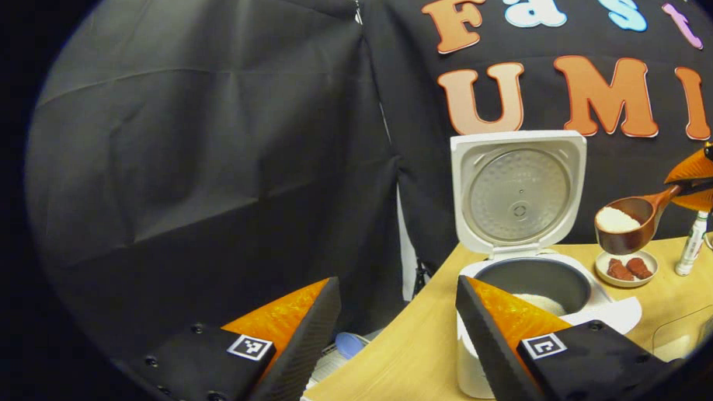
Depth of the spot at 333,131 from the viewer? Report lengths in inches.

33.4

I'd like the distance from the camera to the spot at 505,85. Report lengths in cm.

66.2

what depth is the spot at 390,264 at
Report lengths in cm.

119.2

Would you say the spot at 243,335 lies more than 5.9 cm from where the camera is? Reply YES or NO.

YES

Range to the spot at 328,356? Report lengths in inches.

43.8

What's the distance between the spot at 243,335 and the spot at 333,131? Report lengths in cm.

84.1

